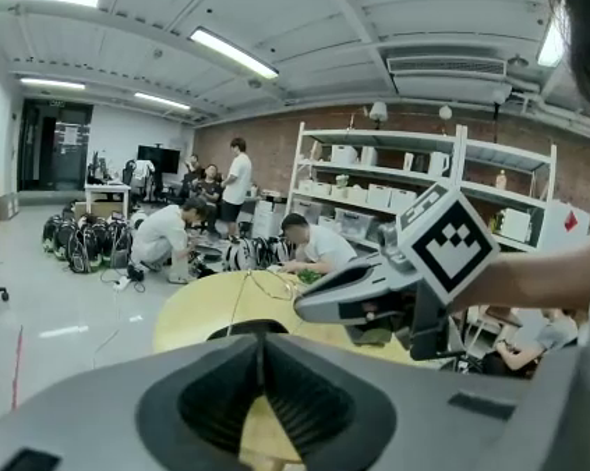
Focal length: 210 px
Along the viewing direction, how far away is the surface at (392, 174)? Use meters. 2.299 meters.
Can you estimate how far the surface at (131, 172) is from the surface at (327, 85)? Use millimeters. 3501 millimeters.
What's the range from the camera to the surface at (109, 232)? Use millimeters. 1586 millimeters.
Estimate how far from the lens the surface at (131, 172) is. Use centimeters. 266.0 centimeters.
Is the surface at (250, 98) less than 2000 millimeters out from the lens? No.
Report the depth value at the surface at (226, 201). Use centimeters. 294.1 centimeters.
